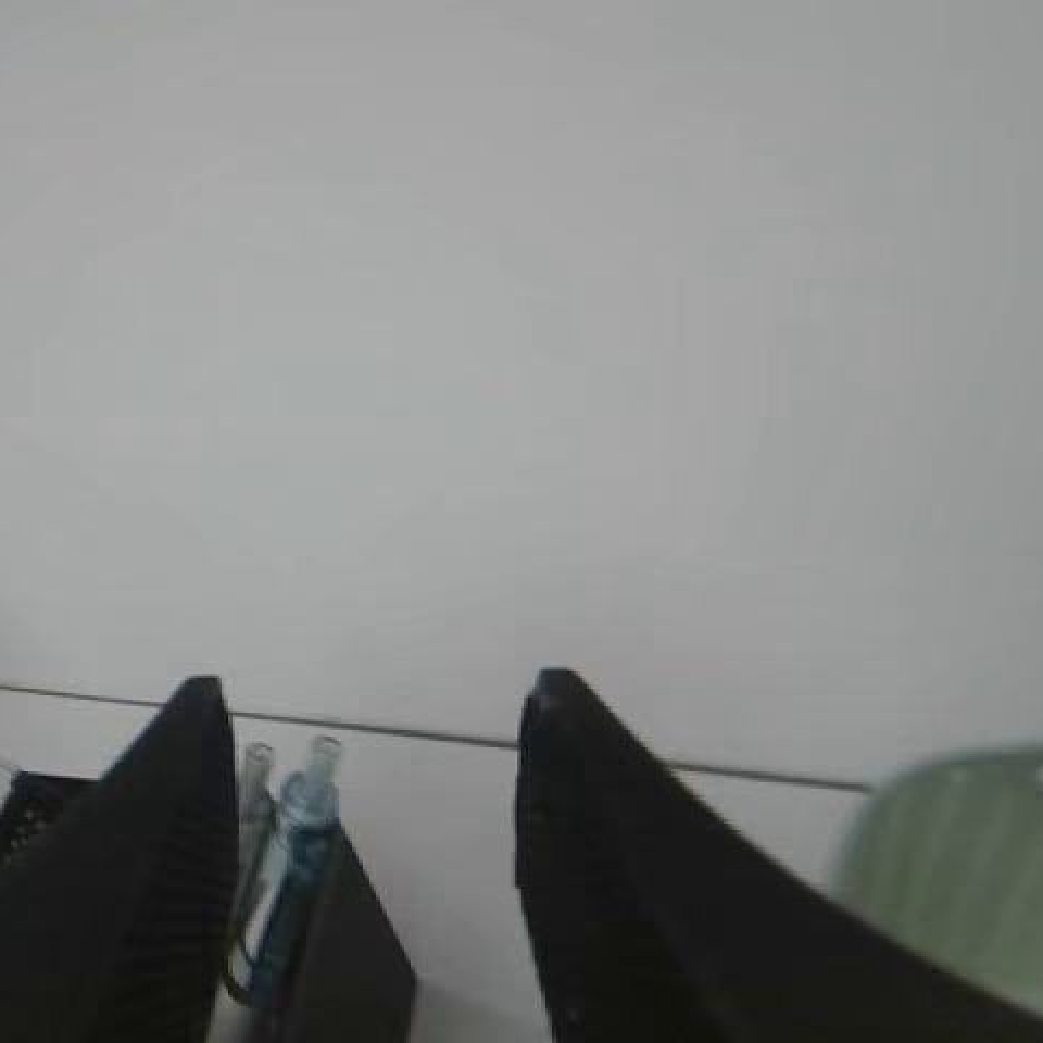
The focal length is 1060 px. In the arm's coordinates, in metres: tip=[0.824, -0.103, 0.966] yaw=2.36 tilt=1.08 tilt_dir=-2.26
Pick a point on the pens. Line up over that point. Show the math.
Pens: at (292, 837)
Spot straight below the gripper: (492, 1029)
Error right in the image: about -0.029 m
Error up in the image: about 0.015 m
Image right, in the arm's axes = (cos(yaw), sin(yaw)) = (cos(2.36), sin(2.36)) = (-0.710, 0.704)
Image up, in the arm's axes = (-sin(yaw), cos(yaw)) = (-0.704, -0.710)
Move = error right * image right + error up * image up = -0.029 * (-0.710, 0.704) + 0.015 * (-0.704, -0.710) = (0.010, -0.031) m
New position = tip + move = (0.824, -0.103) + (0.010, -0.031) = (0.834, -0.134) m
Length of the move = sqrt(0.010^2 + (-0.031)^2) = 0.033 m
Lined up before the move (within 0.02 m)? 0.033 >= 0.02, so no
